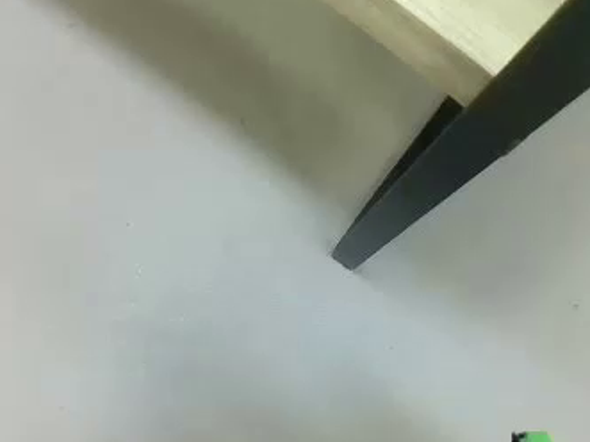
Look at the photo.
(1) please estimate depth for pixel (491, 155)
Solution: Pixel (491, 155) appears at a camera distance of 0.125 meters.
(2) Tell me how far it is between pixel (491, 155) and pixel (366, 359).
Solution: From pixel (491, 155) to pixel (366, 359) it is 0.150 meters.
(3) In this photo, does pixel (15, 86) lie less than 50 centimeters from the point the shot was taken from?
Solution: yes
